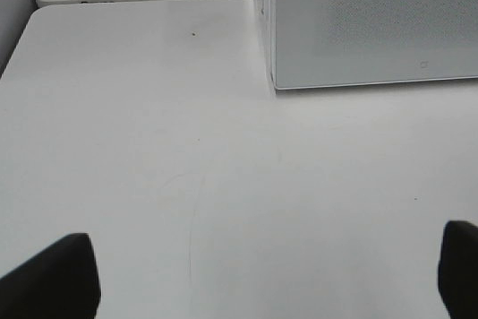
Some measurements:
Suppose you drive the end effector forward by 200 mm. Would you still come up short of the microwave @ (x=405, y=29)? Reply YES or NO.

YES

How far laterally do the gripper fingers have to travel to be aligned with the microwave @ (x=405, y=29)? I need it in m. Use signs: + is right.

+0.16

